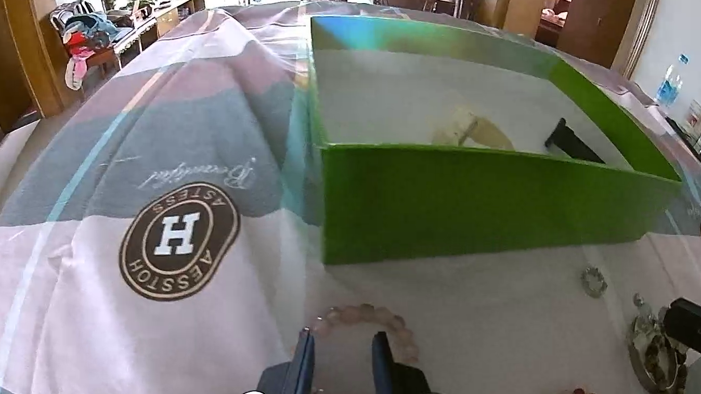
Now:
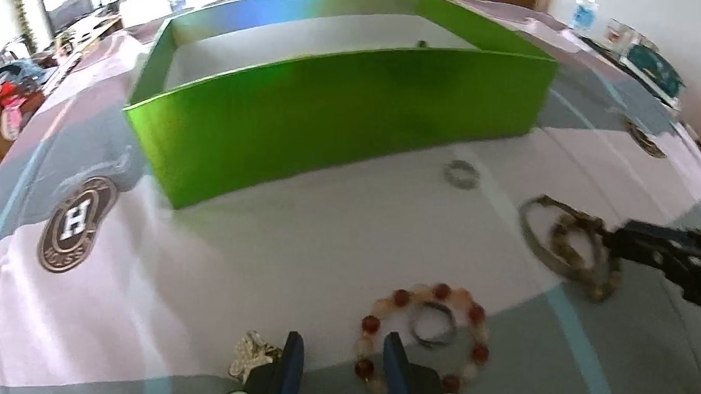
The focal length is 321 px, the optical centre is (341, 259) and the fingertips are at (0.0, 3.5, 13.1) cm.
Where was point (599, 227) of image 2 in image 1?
[679, 348]
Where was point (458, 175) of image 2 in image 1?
[591, 283]
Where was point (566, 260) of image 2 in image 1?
[652, 377]
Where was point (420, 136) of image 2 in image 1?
[560, 235]
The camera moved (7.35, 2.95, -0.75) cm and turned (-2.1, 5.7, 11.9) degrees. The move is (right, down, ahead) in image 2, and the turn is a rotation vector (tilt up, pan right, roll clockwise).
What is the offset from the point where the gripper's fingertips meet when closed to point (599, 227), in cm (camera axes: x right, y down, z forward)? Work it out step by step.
Same point in image 1: (679, 348)
Lens distortion: too large to triangulate
Depth by eye ≈ 16.1 cm
Right of the camera ≈ 17.2 cm
Down from the camera ≈ -2.1 cm
From the fingertips = (right, down, depth) - fingertips = (17.2, -2.1, 16.1) - (0.0, 3.5, 13.1) = (17.2, -5.6, 3.0) cm
Between the fingers? no
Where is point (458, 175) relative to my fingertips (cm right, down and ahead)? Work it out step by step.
Same point in image 1: (591, 283)
Lens distortion: too large to triangulate
Depth by eye ≈ 18.9 cm
Right of the camera ≈ 7.4 cm
Down from the camera ≈ -5.3 cm
From the fingertips = (right, down, depth) - fingertips = (7.4, -5.3, 18.9) - (0.0, 3.5, 13.1) = (7.4, -8.8, 5.8) cm
Between the fingers? no
